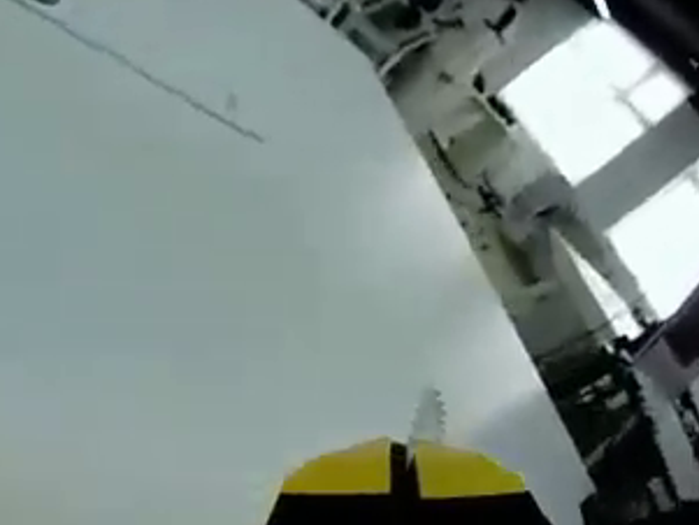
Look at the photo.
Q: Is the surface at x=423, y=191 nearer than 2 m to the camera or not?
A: yes
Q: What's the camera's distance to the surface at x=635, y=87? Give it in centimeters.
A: Measured from the camera, the surface at x=635, y=87 is 438.1 cm away.
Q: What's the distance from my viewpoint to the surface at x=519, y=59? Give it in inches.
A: The distance between the lens and the surface at x=519, y=59 is 203.3 in.
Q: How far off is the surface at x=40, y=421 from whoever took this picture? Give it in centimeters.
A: In this image, the depth of the surface at x=40, y=421 is roughly 16.3 cm.
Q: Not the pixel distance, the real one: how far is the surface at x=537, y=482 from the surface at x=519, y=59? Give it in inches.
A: The Euclidean distance from the surface at x=537, y=482 to the surface at x=519, y=59 measures 223.1 in.
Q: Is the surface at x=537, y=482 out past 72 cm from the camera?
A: no
